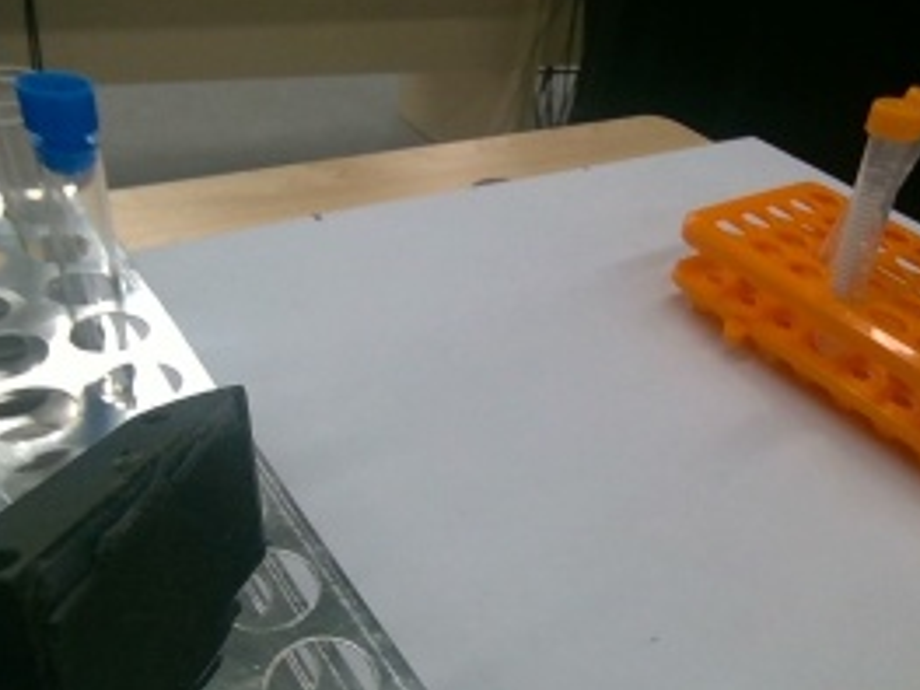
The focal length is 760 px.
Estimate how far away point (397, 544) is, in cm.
25.0
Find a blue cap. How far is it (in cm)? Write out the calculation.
Location: (54, 92)
Opposite edges: (57, 71), (57, 169)
Apparent size = 169 - 71 = 98 px
Real size ≈ 2.3 cm
Distance = focal length × real size / apparent size = 760 × 2.3 / 98 = 17.8 cm
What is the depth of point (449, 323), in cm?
35.4
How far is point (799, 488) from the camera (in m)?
0.31
